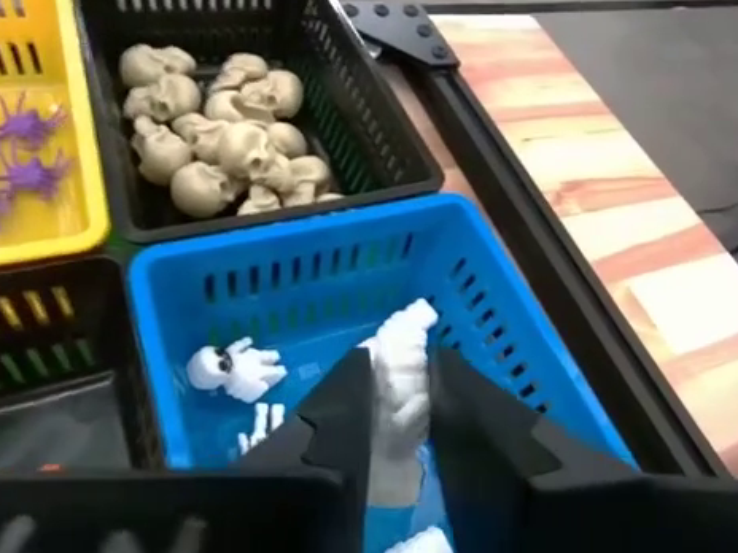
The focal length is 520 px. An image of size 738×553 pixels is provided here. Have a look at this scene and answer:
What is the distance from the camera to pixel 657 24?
2.228m

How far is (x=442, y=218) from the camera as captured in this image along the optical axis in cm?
17.6

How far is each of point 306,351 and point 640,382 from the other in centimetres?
13.1

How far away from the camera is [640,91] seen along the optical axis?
1890 mm

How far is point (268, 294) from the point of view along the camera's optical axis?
6.59 inches

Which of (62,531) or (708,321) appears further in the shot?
(708,321)

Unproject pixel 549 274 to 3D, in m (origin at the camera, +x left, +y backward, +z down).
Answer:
(-0.080, -0.230, -0.001)

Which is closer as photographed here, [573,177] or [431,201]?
[431,201]

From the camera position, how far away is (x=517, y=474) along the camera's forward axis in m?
0.071

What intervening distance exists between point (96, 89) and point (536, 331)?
0.537 ft

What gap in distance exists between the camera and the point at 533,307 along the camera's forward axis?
0.156m

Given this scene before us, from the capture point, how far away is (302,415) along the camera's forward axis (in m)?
0.074

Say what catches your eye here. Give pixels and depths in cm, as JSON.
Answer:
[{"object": "blue bin", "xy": [511, 294], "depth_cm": 16.1}]

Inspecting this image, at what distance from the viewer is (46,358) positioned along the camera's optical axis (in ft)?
0.512

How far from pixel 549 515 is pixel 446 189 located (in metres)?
0.216

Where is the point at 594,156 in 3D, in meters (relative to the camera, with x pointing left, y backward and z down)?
(-0.135, -0.311, -0.072)

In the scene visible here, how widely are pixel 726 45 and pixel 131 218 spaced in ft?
9.297

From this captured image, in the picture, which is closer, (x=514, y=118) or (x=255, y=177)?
(x=255, y=177)
